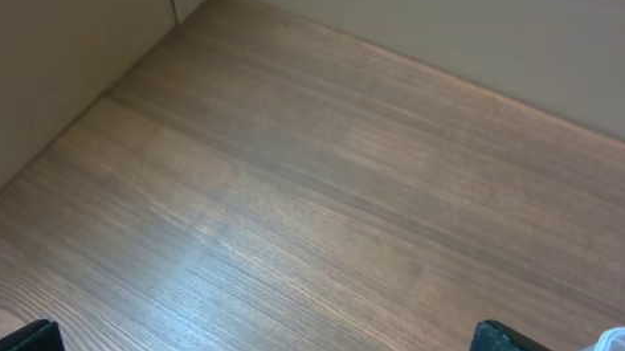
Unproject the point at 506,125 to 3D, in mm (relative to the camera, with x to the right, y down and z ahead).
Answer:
(246, -64, 575)

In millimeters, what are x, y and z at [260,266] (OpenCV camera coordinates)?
(-57, 98, 454)

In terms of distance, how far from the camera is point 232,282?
0.442 m

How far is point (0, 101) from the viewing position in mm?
439

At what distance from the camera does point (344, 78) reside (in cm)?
60.8

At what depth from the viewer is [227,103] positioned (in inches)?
22.63

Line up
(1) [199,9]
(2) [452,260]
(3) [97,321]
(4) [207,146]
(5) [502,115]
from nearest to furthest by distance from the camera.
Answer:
(3) [97,321] < (2) [452,260] < (4) [207,146] < (5) [502,115] < (1) [199,9]

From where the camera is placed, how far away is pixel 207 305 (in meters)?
0.428

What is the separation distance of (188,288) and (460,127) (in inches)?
15.24

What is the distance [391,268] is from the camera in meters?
0.462

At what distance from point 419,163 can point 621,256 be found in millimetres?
230

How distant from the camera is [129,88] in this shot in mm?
582

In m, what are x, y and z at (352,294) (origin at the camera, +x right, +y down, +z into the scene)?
(0.041, 0.123, 0.444)

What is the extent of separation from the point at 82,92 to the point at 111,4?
0.386 ft

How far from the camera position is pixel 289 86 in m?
0.596

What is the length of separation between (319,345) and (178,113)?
34.3 cm

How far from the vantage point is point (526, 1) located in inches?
20.04

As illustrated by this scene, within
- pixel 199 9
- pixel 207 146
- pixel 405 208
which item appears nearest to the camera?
pixel 405 208

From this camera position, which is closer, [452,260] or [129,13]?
[452,260]

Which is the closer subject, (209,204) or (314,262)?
(314,262)

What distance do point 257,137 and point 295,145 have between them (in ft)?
0.165

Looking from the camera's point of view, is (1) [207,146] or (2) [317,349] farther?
(1) [207,146]

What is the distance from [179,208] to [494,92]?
0.442 m
